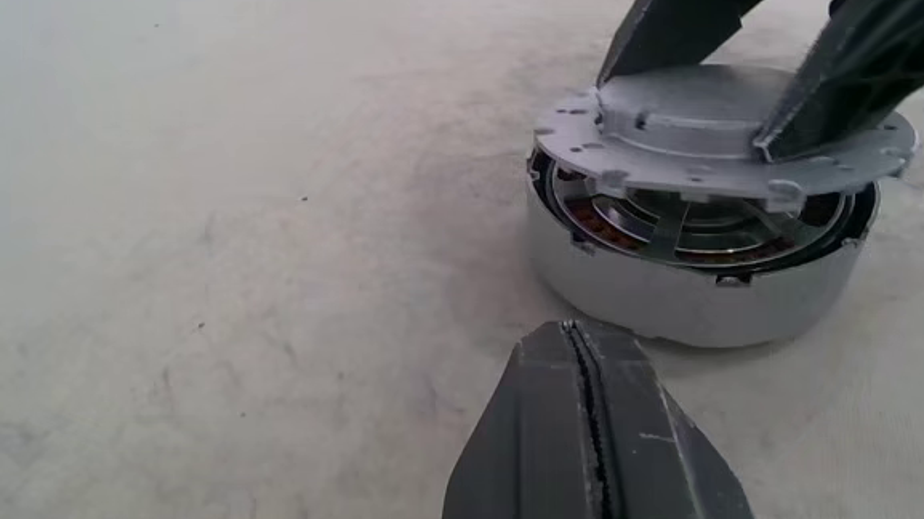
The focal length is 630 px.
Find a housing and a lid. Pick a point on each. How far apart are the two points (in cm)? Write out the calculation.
Housing: pixel (689, 276), depth ≈ 12.5 cm
Lid: pixel (729, 140), depth ≈ 13.6 cm
Difference across the image ≈ 3.2 cm
Depth difference = 13.6 − 12.5 = 1.1 cm
Straight-line distance = √(difference across the image² + depth difference²) = √(3.2² + 1.1²) = 3.4 cm
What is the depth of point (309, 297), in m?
0.158
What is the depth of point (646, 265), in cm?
12.8
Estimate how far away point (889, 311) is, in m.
0.147
